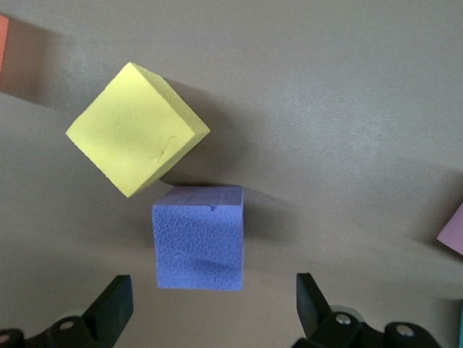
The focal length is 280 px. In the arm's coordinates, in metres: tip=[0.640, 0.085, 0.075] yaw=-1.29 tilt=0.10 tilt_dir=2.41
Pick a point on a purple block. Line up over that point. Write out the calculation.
Purple block: pixel (197, 236)
Where the gripper would land: (219, 261)
Offset right in the image ≈ -0.014 m
Offset up in the image ≈ 0.017 m
Image right, in the arm's axes = (cos(yaw), sin(yaw)) = (cos(-1.29), sin(-1.29)) = (0.277, -0.961)
Image up, in the arm's axes = (-sin(yaw), cos(yaw)) = (0.961, 0.277)
Move = offset right * image right + offset up * image up = -0.014 * (0.277, -0.961) + 0.017 * (0.961, 0.277) = (0.012, 0.018) m
New position = tip + move = (0.640, 0.085) + (0.012, 0.018) = (0.652, 0.103) m
Distance to move = sqrt(0.012^2 + 0.018^2) = 0.022 m
Lined up already (within 0.02 m)? 0.022 >= 0.02, so no
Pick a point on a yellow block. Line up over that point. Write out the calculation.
Yellow block: pixel (138, 129)
Where the gripper would land: (219, 261)
Offset right in the image ≈ -0.049 m
Offset up in the image ≈ 0.087 m
Image right, in the arm's axes = (cos(yaw), sin(yaw)) = (cos(-1.29), sin(-1.29)) = (0.277, -0.961)
Image up, in the arm's axes = (-sin(yaw), cos(yaw)) = (0.961, 0.277)
Move = offset right * image right + offset up * image up = -0.049 * (0.277, -0.961) + 0.087 * (0.961, 0.277) = (0.070, 0.071) m
New position = tip + move = (0.640, 0.085) + (0.070, 0.071) = (0.710, 0.156) m
Distance to move = sqrt(0.070^2 + 0.071^2) = 0.100 m
Lined up already (within 0.02 m)? 0.100 >= 0.02, so no
